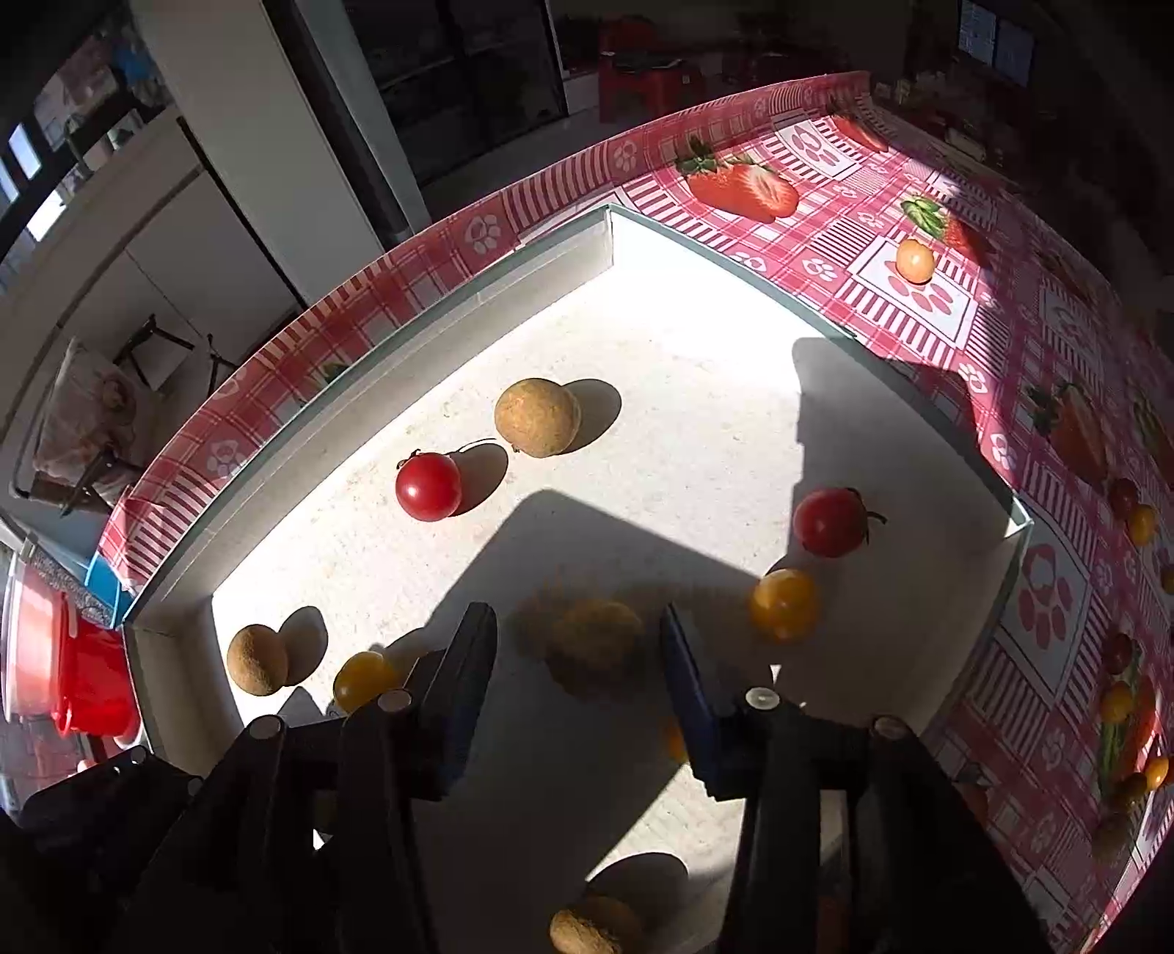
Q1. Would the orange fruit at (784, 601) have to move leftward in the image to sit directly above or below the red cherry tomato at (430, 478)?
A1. yes

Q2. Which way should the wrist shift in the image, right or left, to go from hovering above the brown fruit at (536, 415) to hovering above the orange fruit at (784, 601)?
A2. right

